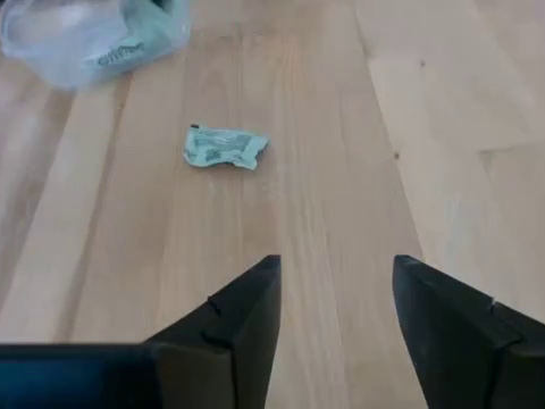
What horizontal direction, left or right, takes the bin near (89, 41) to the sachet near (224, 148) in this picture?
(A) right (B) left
A
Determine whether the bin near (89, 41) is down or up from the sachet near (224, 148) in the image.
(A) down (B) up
B
